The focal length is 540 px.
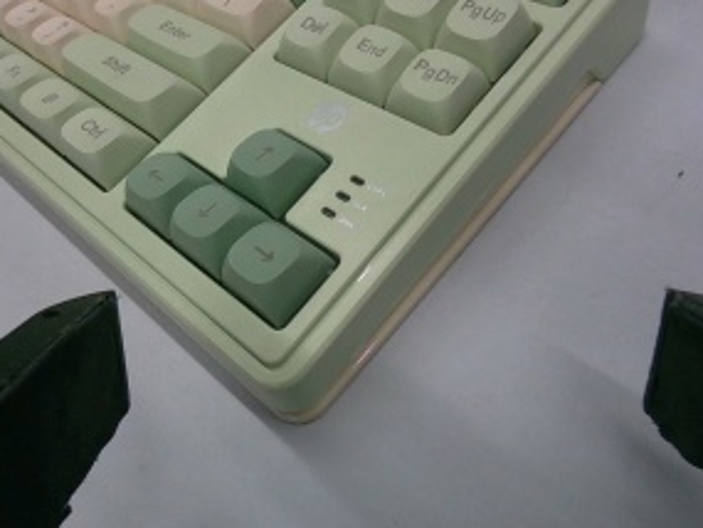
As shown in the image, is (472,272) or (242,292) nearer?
(242,292)

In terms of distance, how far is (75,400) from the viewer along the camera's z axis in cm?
7.4

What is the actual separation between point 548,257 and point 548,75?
42 millimetres

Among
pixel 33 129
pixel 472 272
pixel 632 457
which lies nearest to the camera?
pixel 632 457

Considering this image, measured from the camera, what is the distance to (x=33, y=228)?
0.162m

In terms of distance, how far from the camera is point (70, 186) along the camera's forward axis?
0.453 ft

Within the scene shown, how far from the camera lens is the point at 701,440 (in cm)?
7.6

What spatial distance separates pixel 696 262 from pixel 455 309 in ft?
0.181

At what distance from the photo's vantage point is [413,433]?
0.372 feet

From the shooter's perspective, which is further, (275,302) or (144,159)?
(144,159)

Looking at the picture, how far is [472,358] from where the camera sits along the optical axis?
120 mm

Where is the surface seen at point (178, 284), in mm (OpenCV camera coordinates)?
(-38, 5, 115)

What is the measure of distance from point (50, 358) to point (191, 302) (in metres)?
0.046

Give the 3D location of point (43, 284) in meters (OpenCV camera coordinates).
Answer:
(-0.088, 0.006, 0.150)

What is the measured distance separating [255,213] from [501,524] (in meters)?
0.080

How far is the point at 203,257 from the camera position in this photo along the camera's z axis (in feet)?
0.373

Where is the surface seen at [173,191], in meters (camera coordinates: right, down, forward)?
(-0.041, -0.017, 0.121)

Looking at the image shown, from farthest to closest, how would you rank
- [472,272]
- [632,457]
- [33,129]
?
[33,129] → [472,272] → [632,457]

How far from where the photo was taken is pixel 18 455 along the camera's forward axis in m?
0.062

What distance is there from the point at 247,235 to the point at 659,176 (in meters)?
0.103

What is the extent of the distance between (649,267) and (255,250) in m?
0.089

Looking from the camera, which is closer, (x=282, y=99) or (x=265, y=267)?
(x=265, y=267)

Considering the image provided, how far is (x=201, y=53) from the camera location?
14.3 centimetres
